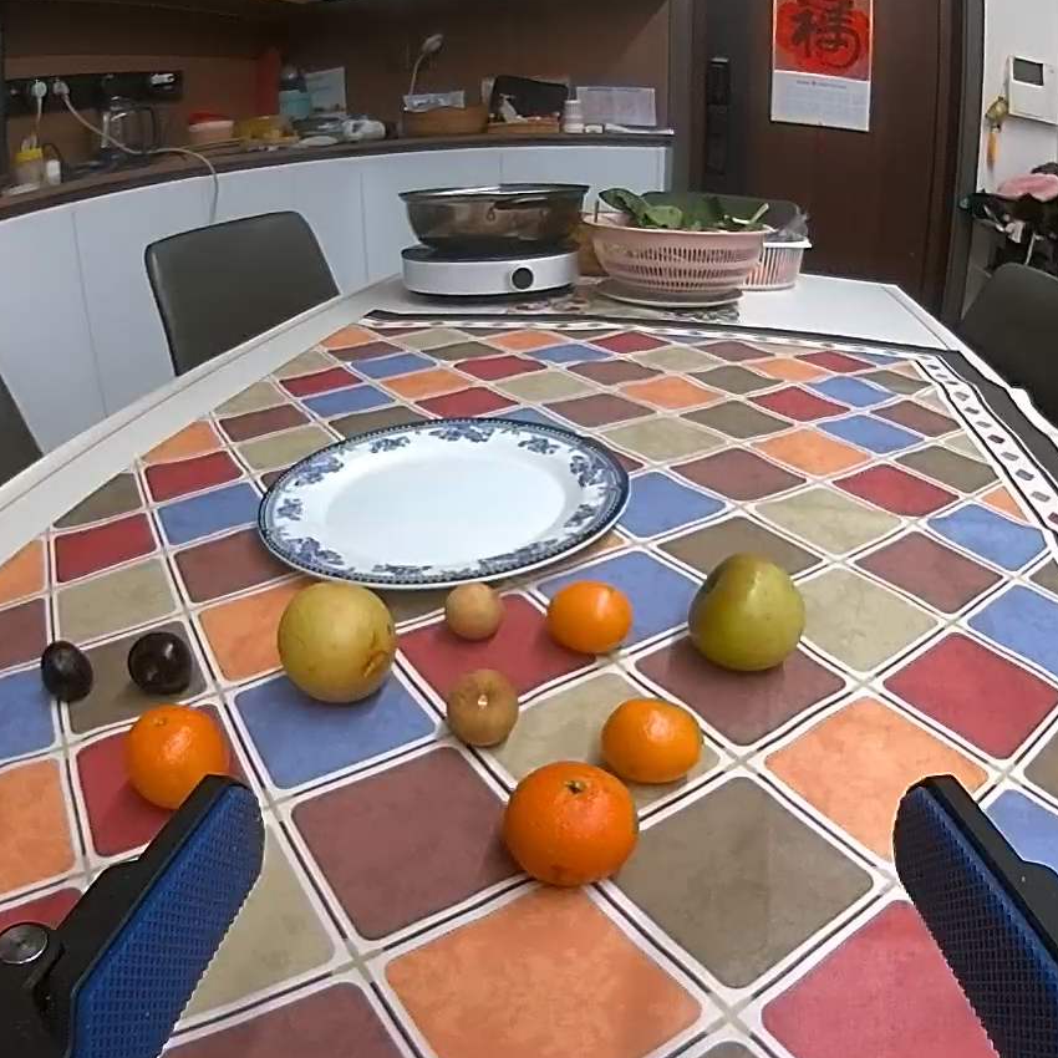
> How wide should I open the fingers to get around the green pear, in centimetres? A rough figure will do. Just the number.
5
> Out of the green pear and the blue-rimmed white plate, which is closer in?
green pear
